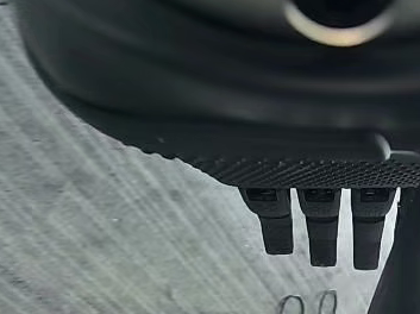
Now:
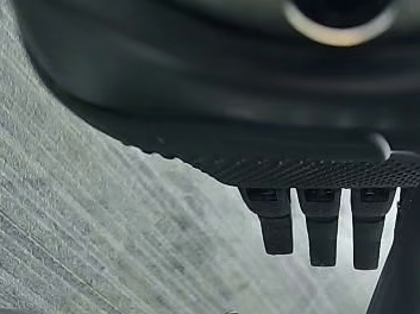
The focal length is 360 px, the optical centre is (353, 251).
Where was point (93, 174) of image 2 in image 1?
hidden
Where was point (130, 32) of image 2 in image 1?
on the gripper
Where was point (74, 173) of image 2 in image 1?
hidden
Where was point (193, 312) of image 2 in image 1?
[306, 287]
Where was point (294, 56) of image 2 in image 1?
on the gripper
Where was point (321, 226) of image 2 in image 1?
on the gripper
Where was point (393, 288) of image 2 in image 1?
on the gripper
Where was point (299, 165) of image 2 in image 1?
on the gripper
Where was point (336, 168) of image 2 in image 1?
on the gripper
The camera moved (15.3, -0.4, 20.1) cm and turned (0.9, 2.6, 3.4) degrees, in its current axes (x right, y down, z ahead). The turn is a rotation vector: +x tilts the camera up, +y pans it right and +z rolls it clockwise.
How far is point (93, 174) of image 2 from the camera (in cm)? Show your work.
Same point in image 1: hidden, so can't triangulate
Depth ≈ 55.2 cm
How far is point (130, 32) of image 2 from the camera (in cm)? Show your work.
Same point in image 1: it moves with the camera, so can't triangulate
Depth ≈ 4.5 cm
